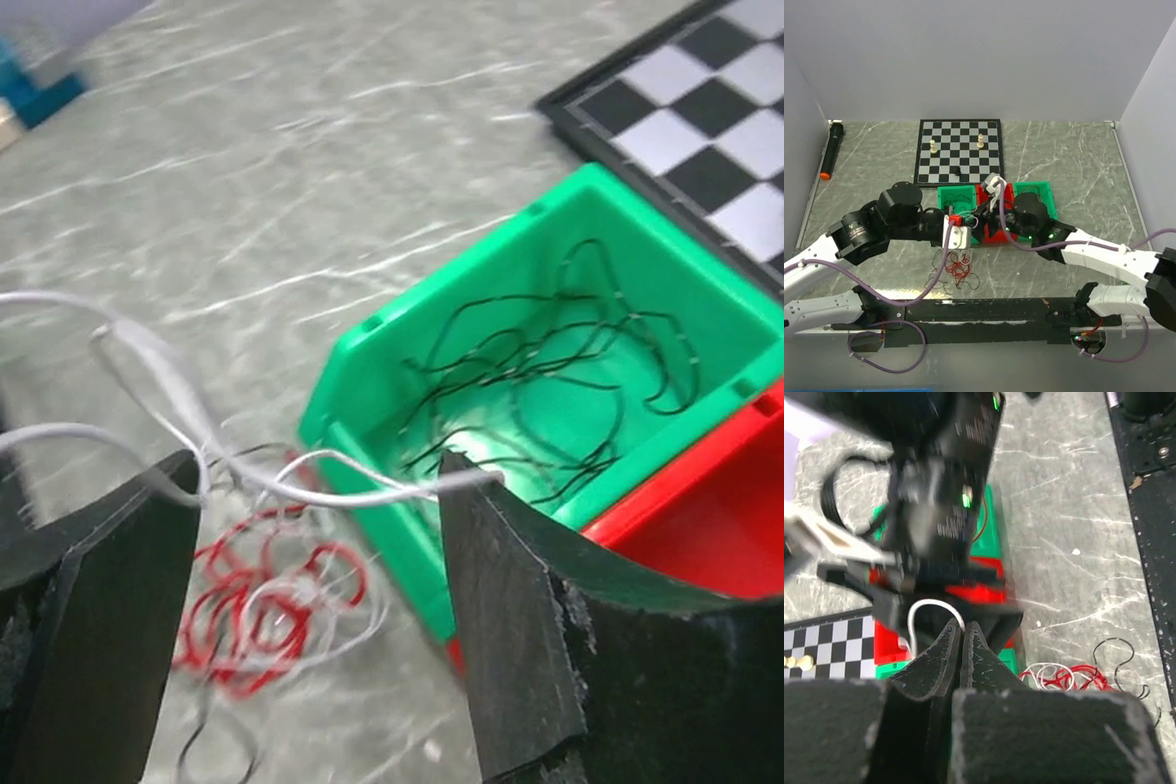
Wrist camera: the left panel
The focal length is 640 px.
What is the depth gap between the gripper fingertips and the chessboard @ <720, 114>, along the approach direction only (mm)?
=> 259 millimetres
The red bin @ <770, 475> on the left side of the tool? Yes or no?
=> No
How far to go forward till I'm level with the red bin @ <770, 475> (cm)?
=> 7.2 centimetres
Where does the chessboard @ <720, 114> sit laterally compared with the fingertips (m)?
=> 0.212 metres right
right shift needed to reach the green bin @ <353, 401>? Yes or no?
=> Yes
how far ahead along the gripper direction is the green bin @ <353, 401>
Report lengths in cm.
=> 10.9 centimetres
